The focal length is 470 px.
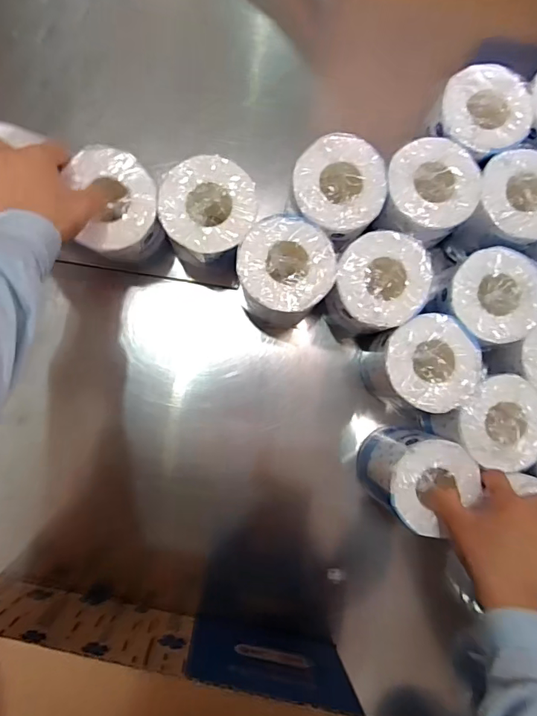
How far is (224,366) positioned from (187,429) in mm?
89

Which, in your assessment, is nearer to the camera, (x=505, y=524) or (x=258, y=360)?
(x=505, y=524)

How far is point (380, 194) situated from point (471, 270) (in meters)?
0.12

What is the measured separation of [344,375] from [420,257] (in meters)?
0.17

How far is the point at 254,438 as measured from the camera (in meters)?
0.59

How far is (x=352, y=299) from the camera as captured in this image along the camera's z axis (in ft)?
1.51

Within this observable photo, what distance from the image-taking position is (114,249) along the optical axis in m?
0.46

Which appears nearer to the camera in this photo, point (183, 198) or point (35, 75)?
point (183, 198)

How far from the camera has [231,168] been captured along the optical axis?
18.21 inches

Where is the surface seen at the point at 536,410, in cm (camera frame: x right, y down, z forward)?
(26.8, 5.2, 47.3)

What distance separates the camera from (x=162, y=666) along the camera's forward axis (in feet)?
1.41

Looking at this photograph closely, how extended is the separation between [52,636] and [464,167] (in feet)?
1.98

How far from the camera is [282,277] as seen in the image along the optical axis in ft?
1.51

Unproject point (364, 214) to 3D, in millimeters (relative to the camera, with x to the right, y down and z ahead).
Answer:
(94, -141, 463)

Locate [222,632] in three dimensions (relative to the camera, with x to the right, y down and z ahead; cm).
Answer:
(-5.0, 30.0, 51.8)

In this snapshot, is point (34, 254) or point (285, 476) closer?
point (34, 254)

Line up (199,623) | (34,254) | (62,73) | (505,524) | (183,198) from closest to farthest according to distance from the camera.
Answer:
1. (34,254)
2. (505,524)
3. (183,198)
4. (199,623)
5. (62,73)

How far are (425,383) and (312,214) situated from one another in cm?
19.9

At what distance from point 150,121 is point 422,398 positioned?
0.52 m

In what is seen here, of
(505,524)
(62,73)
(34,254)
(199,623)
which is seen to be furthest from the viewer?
(62,73)

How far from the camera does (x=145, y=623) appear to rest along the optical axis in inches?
19.68

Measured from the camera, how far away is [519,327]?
0.47 m

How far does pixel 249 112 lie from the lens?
709mm
